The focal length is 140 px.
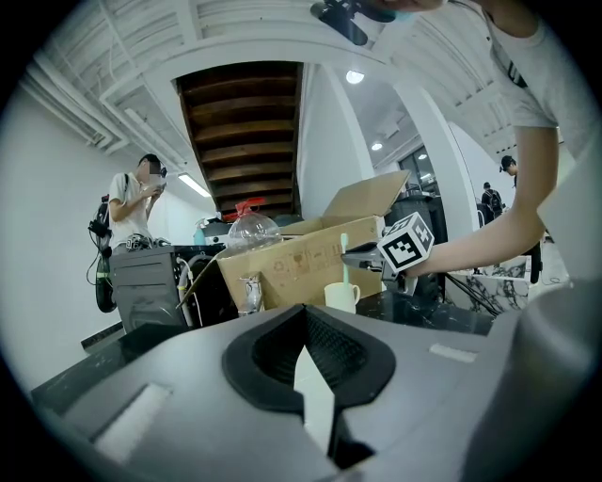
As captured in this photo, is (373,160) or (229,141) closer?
(229,141)

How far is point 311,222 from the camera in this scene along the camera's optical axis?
95.6 cm

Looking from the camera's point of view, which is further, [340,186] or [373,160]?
[373,160]

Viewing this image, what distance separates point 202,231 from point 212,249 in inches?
6.22

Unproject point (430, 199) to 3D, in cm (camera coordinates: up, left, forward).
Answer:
(30.7, -101.1, 88.2)

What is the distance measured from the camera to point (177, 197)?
216.3 centimetres

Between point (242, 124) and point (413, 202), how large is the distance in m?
1.796

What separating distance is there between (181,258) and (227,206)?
1.672 metres

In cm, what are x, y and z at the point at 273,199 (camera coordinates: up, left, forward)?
(59.3, 45.3, 210.4)

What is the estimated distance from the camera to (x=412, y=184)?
4.844 meters

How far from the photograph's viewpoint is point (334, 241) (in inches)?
16.76

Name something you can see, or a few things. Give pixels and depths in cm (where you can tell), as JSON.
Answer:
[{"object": "cup", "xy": [340, 297], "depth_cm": 37.0}, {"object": "toothbrush", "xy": [345, 273]}]

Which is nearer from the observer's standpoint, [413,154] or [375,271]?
[375,271]

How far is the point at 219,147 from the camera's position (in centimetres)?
138.1

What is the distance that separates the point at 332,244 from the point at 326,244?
1.8 centimetres

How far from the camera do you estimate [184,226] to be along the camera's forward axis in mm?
2329

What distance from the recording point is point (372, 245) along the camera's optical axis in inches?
12.34

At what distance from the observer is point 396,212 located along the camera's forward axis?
851mm
